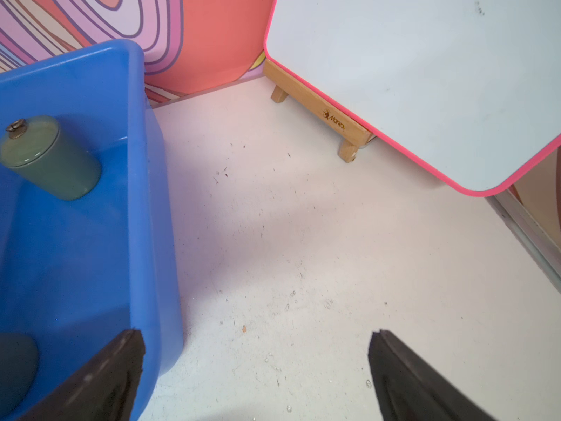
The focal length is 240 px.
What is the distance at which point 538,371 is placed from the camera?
0.234 m

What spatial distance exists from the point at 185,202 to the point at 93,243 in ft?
0.438

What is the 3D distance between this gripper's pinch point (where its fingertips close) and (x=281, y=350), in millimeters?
170

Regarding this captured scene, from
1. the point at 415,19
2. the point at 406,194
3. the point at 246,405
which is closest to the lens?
the point at 246,405

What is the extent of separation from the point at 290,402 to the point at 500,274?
252 millimetres

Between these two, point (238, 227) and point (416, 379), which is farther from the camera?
point (238, 227)

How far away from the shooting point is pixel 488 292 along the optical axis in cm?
26.4

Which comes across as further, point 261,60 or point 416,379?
point 261,60

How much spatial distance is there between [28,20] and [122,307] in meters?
0.409

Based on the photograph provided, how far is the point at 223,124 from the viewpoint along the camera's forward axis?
1.279ft

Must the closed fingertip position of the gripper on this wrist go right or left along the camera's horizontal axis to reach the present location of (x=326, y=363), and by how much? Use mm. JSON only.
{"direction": "right", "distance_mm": 52}

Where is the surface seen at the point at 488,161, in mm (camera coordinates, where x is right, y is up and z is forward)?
(192, 43, 239)

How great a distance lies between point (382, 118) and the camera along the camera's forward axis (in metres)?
0.290

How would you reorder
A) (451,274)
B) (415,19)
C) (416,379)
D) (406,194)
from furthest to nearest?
(406,194)
(451,274)
(415,19)
(416,379)

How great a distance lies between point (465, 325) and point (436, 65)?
0.240m

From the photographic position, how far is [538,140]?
0.214m

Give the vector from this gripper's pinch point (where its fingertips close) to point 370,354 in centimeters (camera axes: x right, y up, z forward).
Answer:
(4.4, -0.4, 0.5)

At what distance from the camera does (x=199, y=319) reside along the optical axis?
0.258 metres

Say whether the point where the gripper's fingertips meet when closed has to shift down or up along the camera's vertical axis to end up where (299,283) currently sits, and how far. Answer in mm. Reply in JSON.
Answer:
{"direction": "down", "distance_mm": 27}

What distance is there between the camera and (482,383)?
23.0 cm

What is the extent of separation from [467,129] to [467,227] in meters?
0.112

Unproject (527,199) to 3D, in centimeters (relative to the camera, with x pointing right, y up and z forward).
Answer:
(30.3, 1.3, 32.0)

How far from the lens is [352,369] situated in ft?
0.772

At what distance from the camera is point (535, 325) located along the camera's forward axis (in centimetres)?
25.0

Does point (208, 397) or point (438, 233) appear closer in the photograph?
point (208, 397)

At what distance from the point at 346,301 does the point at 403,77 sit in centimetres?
23.2

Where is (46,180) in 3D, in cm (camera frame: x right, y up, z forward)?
(-32.0, 3.8, 29.3)
